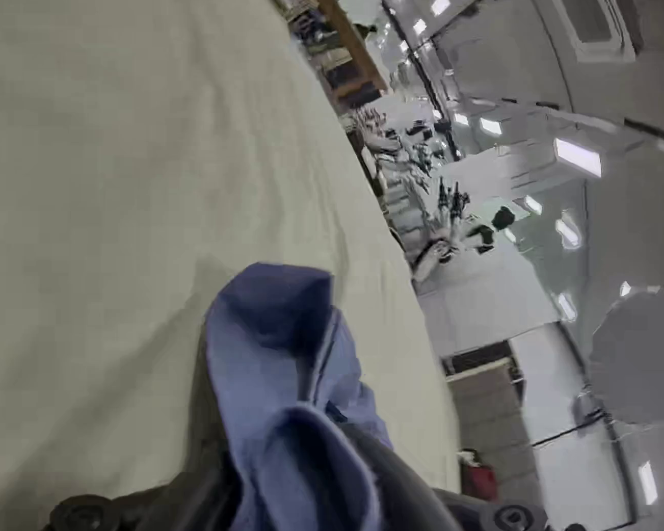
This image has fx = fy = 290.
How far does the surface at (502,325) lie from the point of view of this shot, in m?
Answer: Close to 2.77m.
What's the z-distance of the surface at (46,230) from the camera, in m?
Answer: The surface at (46,230) sits about 0.06m away.
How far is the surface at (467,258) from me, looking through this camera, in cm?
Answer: I'd estimate 370cm.
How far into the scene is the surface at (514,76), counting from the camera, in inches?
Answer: Around 213in.
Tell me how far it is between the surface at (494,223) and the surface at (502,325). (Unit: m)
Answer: Around 1.09m.
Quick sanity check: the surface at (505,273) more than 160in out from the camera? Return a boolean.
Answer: false
